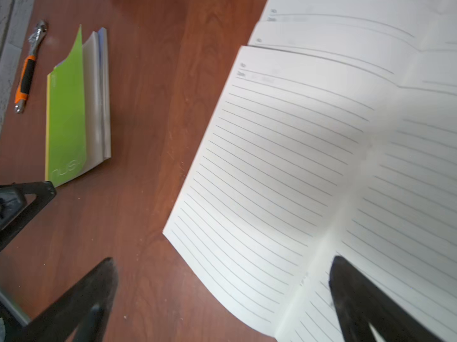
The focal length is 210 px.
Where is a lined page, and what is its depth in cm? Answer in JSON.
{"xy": [284, 146], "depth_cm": 17.8}
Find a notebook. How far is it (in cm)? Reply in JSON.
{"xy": [77, 135], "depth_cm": 31.8}
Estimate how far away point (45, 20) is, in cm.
46.3
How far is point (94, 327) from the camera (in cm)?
8.1
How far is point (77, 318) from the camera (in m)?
0.070
